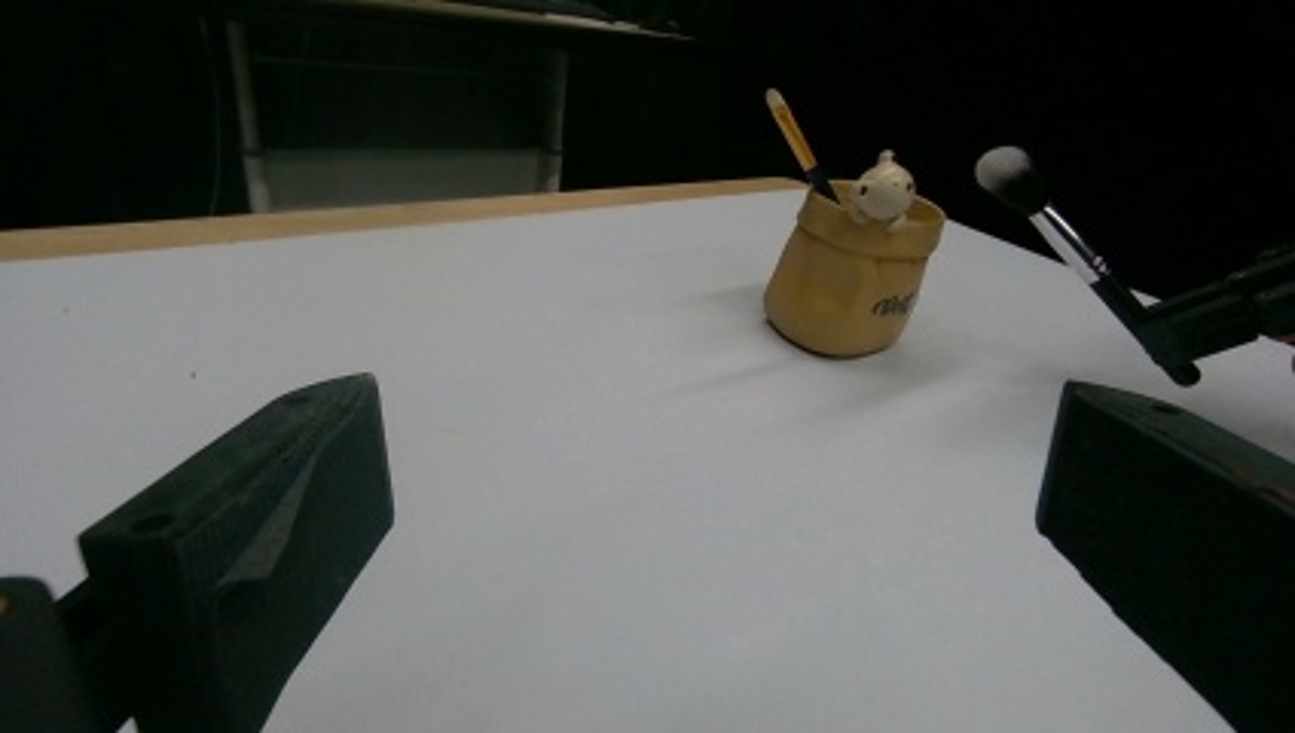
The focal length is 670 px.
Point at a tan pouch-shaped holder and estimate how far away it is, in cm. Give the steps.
Pixel: (844, 288)
Opposite edges: (789, 242), (919, 297)
Apparent span = sqrt((919 - 789)^2 + (297 - 242)^2) = 141 px
Actual span: about 7.5 cm
Distance from the camera = focal length * actual span / apparent span = 670 * 7.5 / 141 = 35.6 cm
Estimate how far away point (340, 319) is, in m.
0.315
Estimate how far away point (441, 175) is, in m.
1.726
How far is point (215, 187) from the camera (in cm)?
146.9
